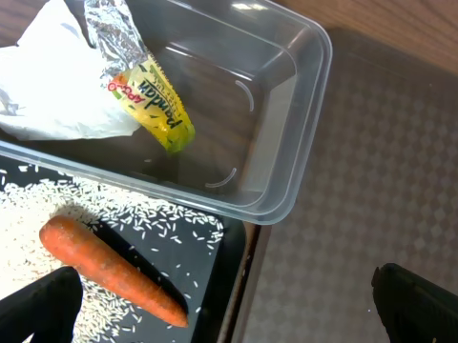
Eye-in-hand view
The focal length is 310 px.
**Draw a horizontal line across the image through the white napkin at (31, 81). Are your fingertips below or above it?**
below

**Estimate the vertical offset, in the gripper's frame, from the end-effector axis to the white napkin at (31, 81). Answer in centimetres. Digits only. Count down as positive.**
-3.2

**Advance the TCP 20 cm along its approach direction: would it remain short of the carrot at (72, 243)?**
no

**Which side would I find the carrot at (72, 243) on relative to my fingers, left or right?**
left

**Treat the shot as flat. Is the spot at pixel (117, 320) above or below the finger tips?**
below

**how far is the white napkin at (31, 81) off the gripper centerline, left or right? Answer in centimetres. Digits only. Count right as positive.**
-14.8

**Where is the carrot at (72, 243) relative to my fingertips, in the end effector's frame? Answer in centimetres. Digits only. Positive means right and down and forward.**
(-11.1, 7.0, 10.4)

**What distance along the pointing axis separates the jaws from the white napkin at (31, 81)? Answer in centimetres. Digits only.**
16.7

